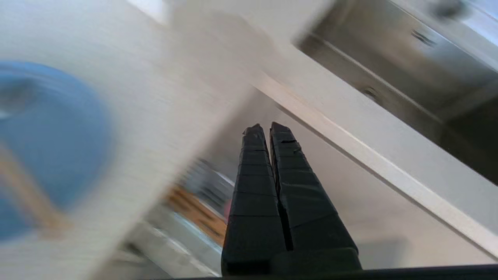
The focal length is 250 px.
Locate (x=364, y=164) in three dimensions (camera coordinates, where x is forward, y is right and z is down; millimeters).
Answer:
(430, 198, 35)

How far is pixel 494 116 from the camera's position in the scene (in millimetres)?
608

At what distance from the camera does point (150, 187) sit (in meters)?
0.286

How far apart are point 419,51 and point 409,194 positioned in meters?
0.459

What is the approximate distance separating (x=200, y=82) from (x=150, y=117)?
91mm

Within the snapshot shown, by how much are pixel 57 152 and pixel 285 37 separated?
39.7 centimetres

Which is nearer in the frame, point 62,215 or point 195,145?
point 62,215

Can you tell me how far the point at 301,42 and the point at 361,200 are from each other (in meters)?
0.351

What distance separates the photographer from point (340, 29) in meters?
0.749

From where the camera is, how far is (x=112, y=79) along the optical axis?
334 mm

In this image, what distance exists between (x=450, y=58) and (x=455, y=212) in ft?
1.505

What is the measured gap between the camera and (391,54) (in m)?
0.721

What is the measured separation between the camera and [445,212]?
16.19 inches

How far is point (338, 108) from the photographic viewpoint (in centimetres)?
42.4

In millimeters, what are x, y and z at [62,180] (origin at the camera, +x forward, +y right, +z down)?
(263, -194, 39)

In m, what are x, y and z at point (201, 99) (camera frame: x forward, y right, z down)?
(0.358, -0.066, -0.063)

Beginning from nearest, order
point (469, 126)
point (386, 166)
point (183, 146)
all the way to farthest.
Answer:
point (183, 146)
point (386, 166)
point (469, 126)

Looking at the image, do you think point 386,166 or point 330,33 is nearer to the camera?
point 386,166

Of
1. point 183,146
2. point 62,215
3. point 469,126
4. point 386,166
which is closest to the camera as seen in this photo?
point 62,215

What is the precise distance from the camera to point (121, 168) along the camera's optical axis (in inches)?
11.25

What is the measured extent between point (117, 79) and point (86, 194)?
0.516 ft

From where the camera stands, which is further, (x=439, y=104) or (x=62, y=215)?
(x=439, y=104)

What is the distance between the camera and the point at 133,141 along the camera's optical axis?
304 millimetres
